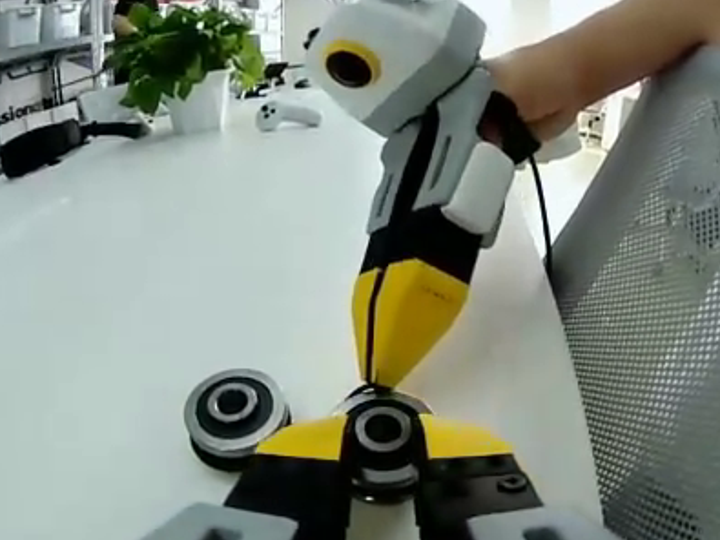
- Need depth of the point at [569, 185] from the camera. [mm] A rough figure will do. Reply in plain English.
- The z-distance from the camera to the point at [569, 185] is 2893 mm.
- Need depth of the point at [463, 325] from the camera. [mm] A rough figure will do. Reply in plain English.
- The z-distance from the camera to the point at [463, 325] is 202 mm.
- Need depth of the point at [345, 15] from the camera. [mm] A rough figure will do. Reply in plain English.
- The z-distance from the camera to the point at [345, 15] is 139 mm.
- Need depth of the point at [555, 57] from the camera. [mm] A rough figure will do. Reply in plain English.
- The z-distance from the camera to the point at [555, 57] is 172 mm.
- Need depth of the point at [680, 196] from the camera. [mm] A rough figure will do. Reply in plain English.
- The z-distance from the camera to the point at [680, 196] is 156 mm.
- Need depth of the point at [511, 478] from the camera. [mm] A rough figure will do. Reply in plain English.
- The z-distance from the camera to the point at [511, 478] is 75 mm.
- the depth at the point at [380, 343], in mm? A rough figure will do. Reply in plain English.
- In camera coordinates, the point at [380, 343] has a depth of 137 mm.
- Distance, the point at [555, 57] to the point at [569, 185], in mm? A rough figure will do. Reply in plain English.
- From the point at [555, 57] to the point at [569, 185] it is 3252 mm.
